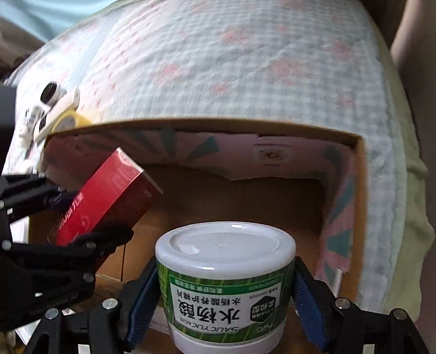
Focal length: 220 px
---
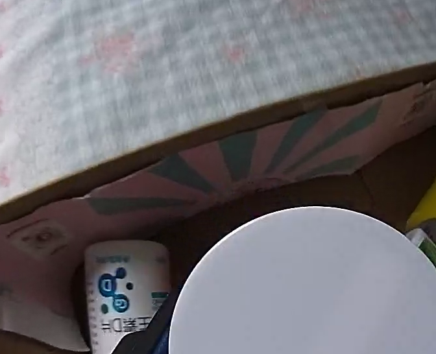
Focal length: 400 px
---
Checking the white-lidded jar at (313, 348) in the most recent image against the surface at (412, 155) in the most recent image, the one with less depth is the white-lidded jar at (313, 348) in the most recent image.
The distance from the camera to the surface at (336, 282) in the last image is 8.3 centimeters.
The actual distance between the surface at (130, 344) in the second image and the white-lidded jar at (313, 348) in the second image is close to 4.5 centimeters.
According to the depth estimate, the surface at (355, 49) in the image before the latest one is 24.2 centimeters from the camera.
